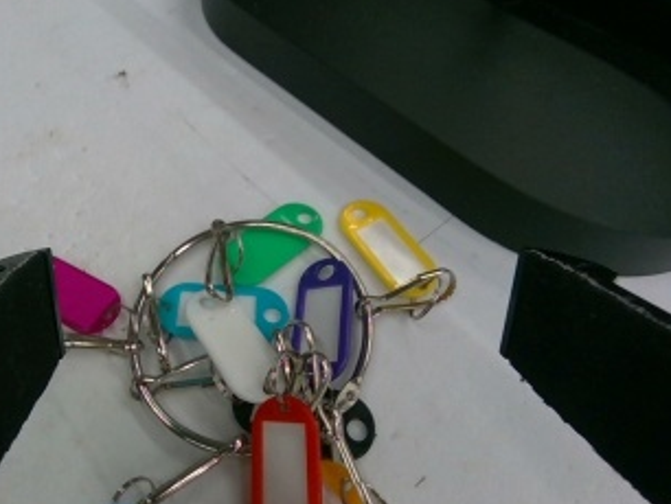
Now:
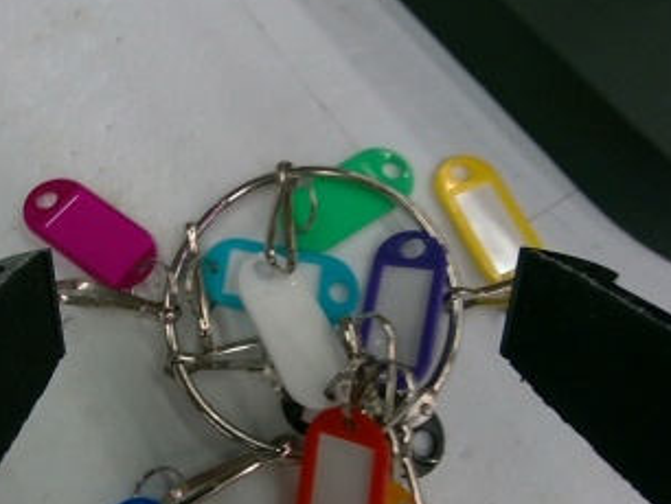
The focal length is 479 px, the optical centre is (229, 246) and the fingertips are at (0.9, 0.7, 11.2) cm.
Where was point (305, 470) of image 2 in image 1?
[255, 456]
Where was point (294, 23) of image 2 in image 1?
[219, 122]
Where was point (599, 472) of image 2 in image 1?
[510, 435]
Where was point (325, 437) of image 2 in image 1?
[267, 424]
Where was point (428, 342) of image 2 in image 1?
[345, 342]
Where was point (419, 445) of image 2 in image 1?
[355, 432]
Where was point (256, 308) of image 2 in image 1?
[203, 331]
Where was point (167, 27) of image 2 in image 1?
[121, 136]
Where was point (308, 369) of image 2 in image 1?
[249, 372]
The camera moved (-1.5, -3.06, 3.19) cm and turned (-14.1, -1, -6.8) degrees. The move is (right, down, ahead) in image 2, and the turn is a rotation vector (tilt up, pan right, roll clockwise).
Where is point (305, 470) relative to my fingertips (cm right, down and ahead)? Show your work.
Same point in image 1: (255, 456)
Lens distortion: small
Without the rotation = (255, 456) rotated by (14.1, 1, 6.8) degrees = (245, 329)
Shift in y = 329 − 470 = -141 px
Pixels from centre = 329 − 246 = 83 px
Depth = (focal length × move down − pixels from centre × move ahead) ÷ shift = (479 × (-3.06) − 83 × 3.19) ÷ (-141) = (-1465.74 − 264.77) ÷ (-141) = -1730.51 ÷ (-141) = 12.3 cm
Right of the camera = (x − centre x) × depth ÷ focal length = (305 − 229) × 12.3 ÷ 479 = 2.0 cm
Down from the camera = (y − centre y) × depth ÷ focal length = (470 − 246) × 12.3 ÷ 479 = 5.8 cm
Offset = (right, down, depth) − fingertips = (2.0, 5.8, 12.3) − (0.9, 0.7, 11.2) = (1.1, 5.1, 1.1) cm
Between the fingers? no
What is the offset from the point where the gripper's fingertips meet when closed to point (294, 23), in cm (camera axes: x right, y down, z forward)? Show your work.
Same point in image 1: (219, 122)
Lens distortion: small
Without the rotation = (219, 122) rotated by (14.1, 1, 6.8) degrees = (251, -15)
Shift in x = 251 − 294 = -43 px
Pixels from centre = 251 − 229 = 22 px
Depth = (focal length × move right − pixels from centre × move ahead) ÷ shift = (479 × (-1.5) − 22 × 3.19) ÷ (-43) = (-718.5 − 70.18) ÷ (-43) = -788.68 ÷ (-43) = 18.3 cm
Right of the camera = (x − centre x) × depth ÷ focal length = (294 − 229) × 18.3 ÷ 479 = 2.5 cm
Down from the camera = (y − centre y) × depth ÷ focal length = (23 − 246) × 18.3 ÷ 479 = -8.5 cm
Offset = (right, down, depth) − fingertips = (2.5, -8.5, 18.3) − (0.9, 0.7, 11.2) = (1.6, -9.2, 7.1) cm
Between the fingers? no
